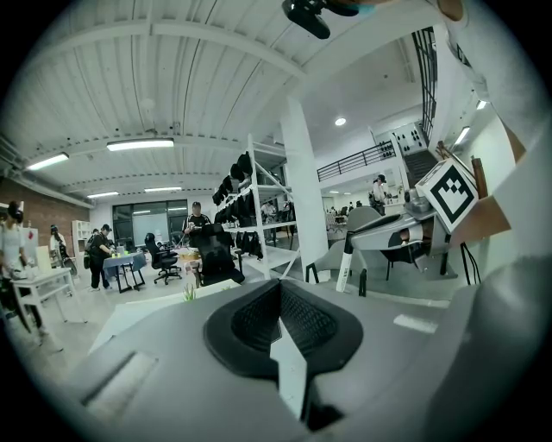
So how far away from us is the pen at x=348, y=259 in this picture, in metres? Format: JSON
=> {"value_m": 0.194}
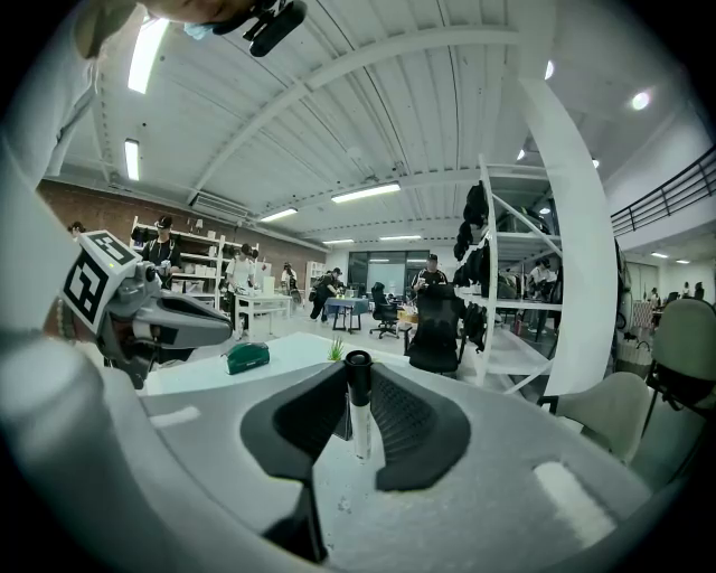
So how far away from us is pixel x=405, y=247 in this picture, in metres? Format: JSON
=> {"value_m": 4.524}
